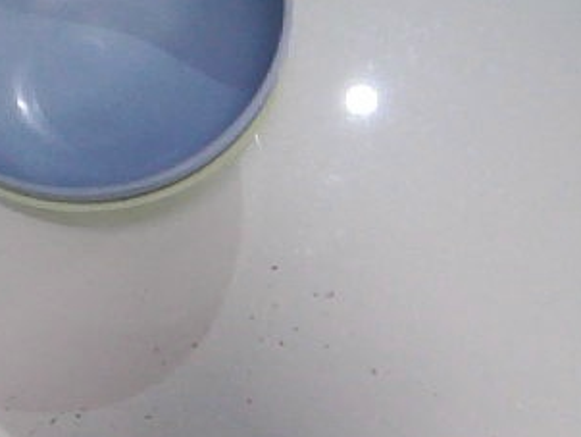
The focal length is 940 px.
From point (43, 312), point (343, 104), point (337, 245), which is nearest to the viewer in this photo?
point (43, 312)

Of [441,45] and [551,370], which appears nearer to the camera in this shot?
[551,370]

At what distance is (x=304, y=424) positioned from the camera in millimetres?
333

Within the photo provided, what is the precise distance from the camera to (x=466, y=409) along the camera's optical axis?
342mm

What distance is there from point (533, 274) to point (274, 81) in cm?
13.1

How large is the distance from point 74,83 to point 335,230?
0.12 m

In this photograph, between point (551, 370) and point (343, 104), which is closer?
point (551, 370)

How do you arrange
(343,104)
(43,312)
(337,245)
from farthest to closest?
(343,104) > (337,245) > (43,312)

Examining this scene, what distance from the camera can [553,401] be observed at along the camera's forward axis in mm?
346

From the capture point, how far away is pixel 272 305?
0.35 meters

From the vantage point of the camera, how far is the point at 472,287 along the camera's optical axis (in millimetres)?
361

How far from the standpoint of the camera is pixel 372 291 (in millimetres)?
356

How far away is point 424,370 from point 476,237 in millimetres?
58

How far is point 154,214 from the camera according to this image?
1.182 ft

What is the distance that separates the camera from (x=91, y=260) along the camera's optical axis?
1.149 ft

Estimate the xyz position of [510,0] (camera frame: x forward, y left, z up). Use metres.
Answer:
(0.417, -0.092, 0.091)

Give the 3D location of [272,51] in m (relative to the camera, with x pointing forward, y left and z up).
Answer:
(0.315, 0.006, 0.055)

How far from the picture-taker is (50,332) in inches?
13.29

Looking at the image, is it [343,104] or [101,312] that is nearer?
[101,312]

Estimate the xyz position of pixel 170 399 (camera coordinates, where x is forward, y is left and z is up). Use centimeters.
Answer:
(33.2, 4.3, -6.4)

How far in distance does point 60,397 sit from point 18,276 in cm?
4.9

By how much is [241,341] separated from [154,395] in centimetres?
3.7

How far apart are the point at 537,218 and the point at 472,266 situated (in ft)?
0.11
